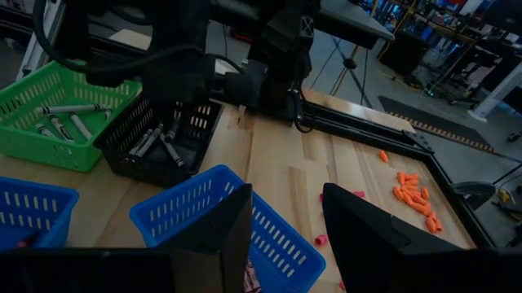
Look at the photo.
The fingertips would come level with the black tray near (152, 169) after a forward move of 17cm.
The lateral correction needed for the grey-white crayon near (151, 139) is to the left.
The sideways correction needed to align the end effector with the black tray near (152, 169) is 13cm to the left.
To be level with the grey-white crayon near (151, 139), the gripper must still advance 25cm.
